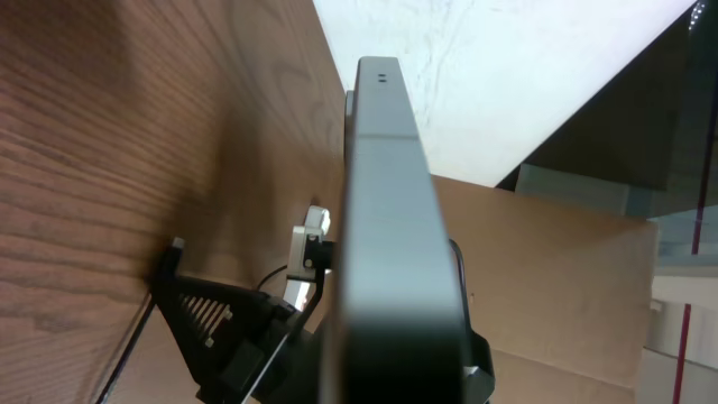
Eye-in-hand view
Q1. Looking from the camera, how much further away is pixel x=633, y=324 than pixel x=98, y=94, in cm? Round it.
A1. 69 cm

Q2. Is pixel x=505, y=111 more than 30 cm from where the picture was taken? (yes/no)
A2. Yes

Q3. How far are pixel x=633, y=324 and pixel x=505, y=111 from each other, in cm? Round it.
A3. 71 cm

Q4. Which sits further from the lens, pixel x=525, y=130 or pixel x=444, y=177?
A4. Pixel x=444, y=177

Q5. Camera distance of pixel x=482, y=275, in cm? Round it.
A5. 95 cm

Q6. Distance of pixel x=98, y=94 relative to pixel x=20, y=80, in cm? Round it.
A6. 4 cm

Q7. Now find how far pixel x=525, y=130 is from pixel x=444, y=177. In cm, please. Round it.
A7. 42 cm

